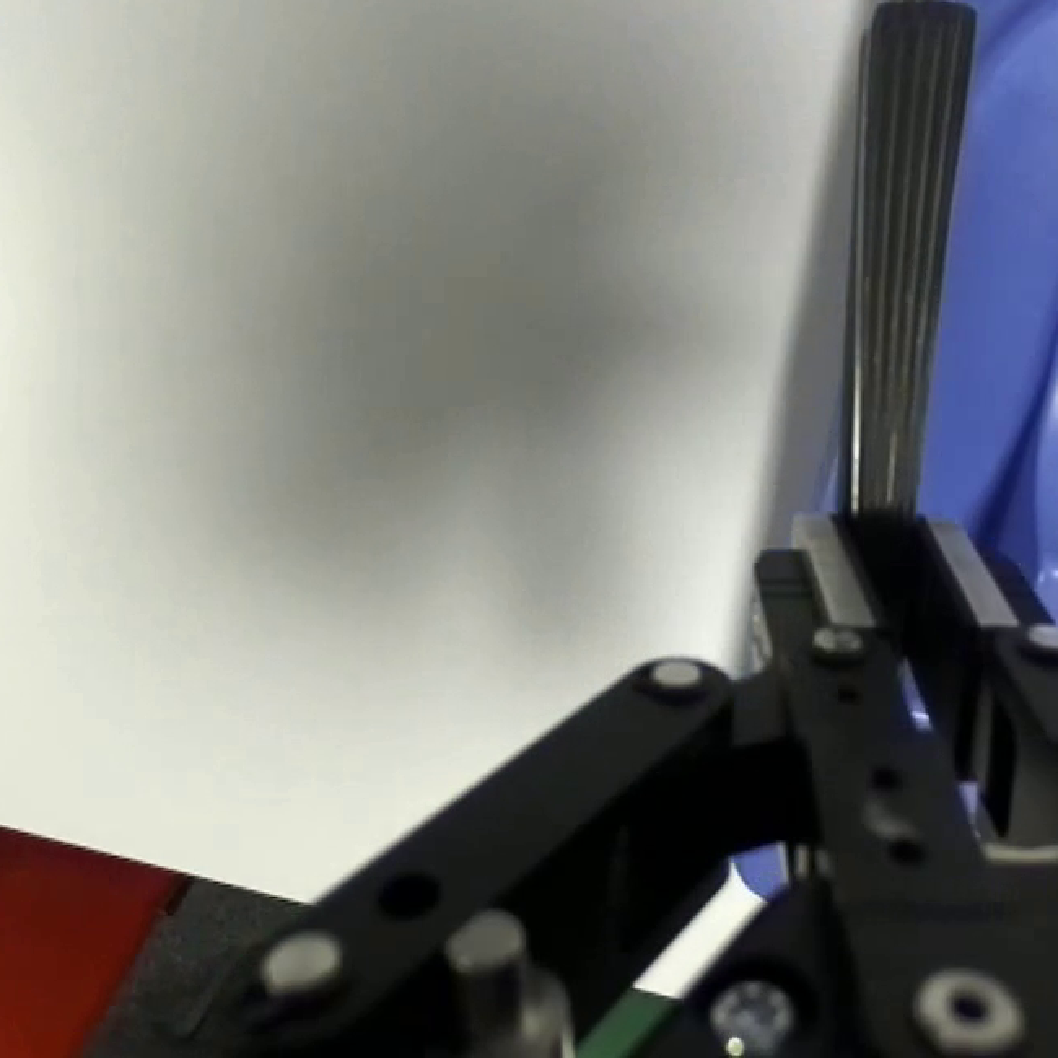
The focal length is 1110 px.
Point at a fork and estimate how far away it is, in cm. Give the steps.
Location: (910, 244)
Opposite edges: (851, 249), (945, 260)
Span in pixels = √((945 - 851)² + (260 - 249)²) = 95 px
True span ≈ 1.3 cm
Depth = focal length × true span / span in pixels = 1110 × 1.3 / 95 = 15.2 cm
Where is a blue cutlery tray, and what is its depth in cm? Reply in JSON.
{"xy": [1005, 391], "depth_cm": 35.8}
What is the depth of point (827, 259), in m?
0.353
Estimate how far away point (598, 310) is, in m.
0.373
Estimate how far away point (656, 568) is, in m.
0.410
